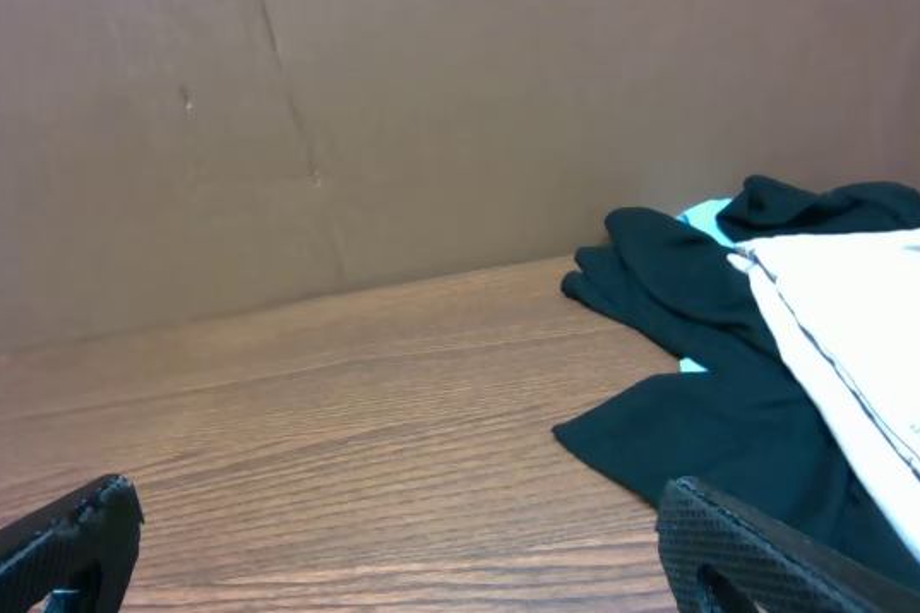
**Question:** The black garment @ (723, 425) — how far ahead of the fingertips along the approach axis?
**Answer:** 7.7 inches.

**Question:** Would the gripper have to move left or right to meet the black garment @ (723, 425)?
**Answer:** Right.

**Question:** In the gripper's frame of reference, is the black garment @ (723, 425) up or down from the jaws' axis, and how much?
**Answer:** 5.1 inches down.

